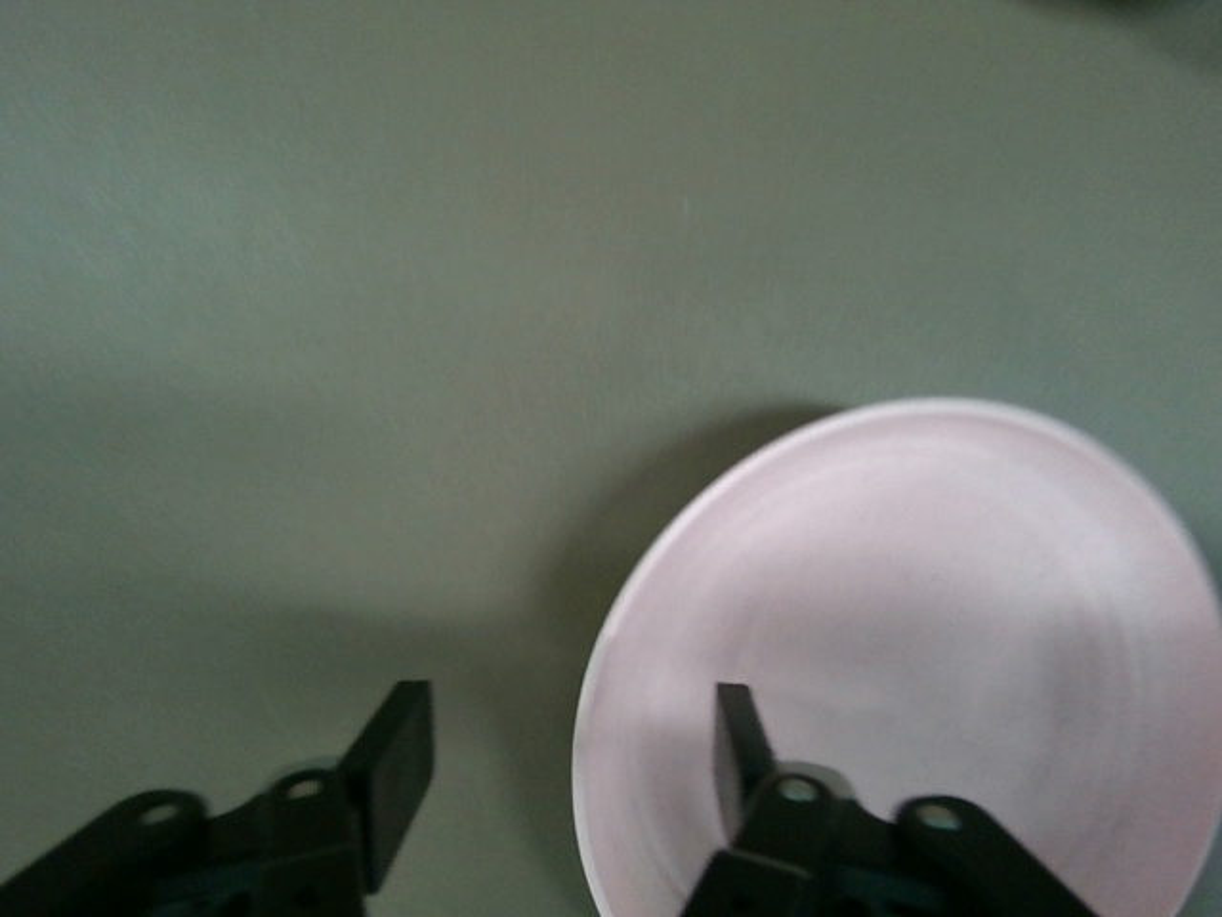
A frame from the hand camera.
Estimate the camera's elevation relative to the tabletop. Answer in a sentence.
It's 22.3 cm up.
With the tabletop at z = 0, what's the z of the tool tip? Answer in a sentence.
The drop is 6.3 cm.
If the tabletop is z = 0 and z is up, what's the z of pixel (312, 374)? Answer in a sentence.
It's 0.0 cm up.
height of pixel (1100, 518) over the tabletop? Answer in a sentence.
It's 2.8 cm up.
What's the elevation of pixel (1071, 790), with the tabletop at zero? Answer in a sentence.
It's 2.2 cm up.
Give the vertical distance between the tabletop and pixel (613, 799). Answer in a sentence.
It's 2.3 cm up.
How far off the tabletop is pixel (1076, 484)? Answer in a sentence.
Its height is 2.9 cm.
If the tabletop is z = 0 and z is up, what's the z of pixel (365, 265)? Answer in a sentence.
Its height is 0.0 cm.
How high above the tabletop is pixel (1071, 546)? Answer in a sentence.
It's 2.3 cm up.
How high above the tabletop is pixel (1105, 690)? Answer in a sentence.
It's 2.4 cm up.
